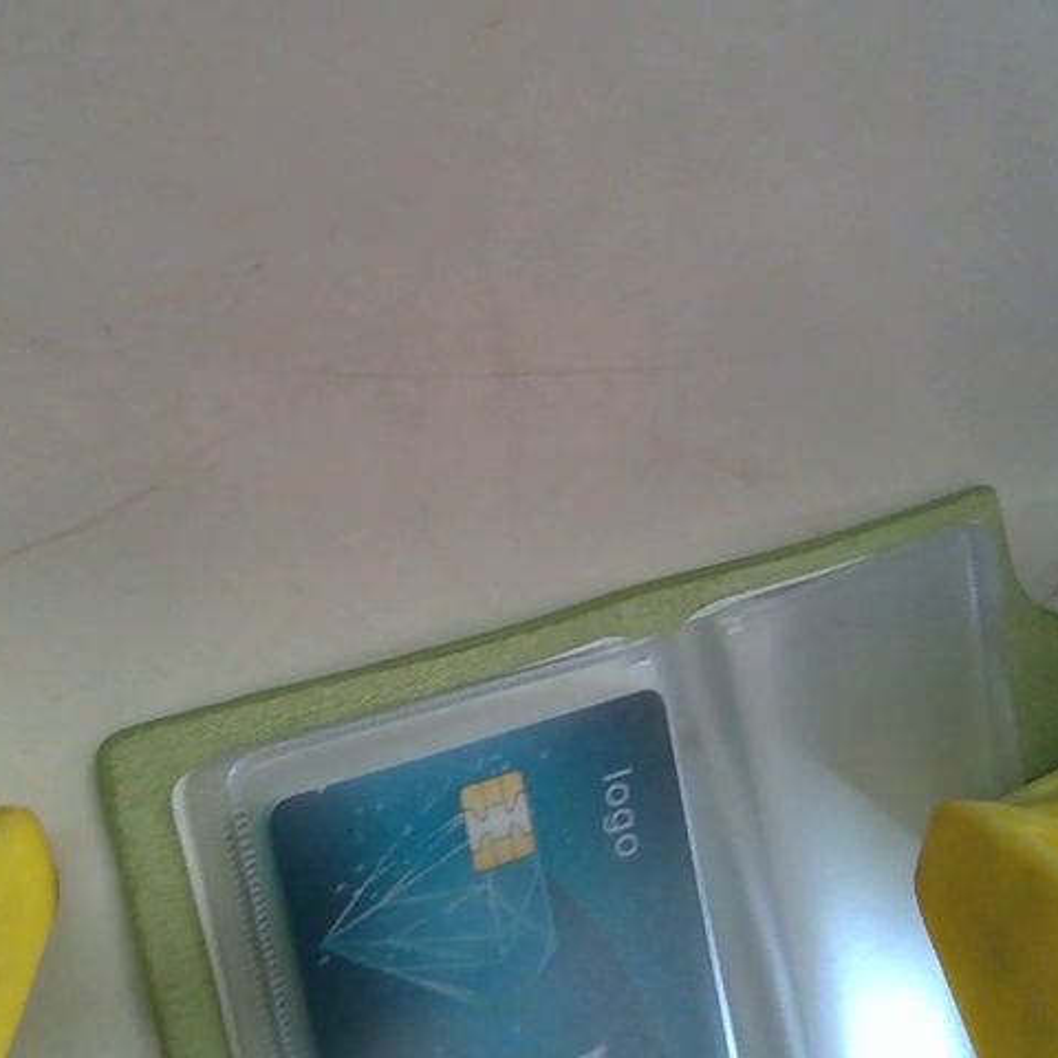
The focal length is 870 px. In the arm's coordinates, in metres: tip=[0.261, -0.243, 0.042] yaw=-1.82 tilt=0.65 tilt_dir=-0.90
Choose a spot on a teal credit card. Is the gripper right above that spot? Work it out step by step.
Teal credit card: at (494, 902)
Going straight down, the gripper lands at: (411, 801)
Offset right in the picture ≈ 0.012 m
Offset up in the picture ≈ -0.015 m
Picture right, in the arm's axes = (cos(yaw), sin(yaw)) = (cos(-1.82), sin(-1.82)) = (-0.247, -0.969)
Picture up, in the arm's axes = (-sin(yaw), cos(yaw)) = (0.969, -0.247)
Move = offset right × picture right + offset up × picture up = 0.012 × (-0.247, -0.969) + (-0.015) × (0.969, -0.247) = (-0.017, -0.008) m
Target = tip + move = (0.261, -0.243) + (-0.017, -0.008) = (0.244, -0.251) m
Length of the move = √((-0.017)² + (-0.008)²) = 0.019 m
Lined up (within 0.02 m)? 0.019 < 0.02, so yes
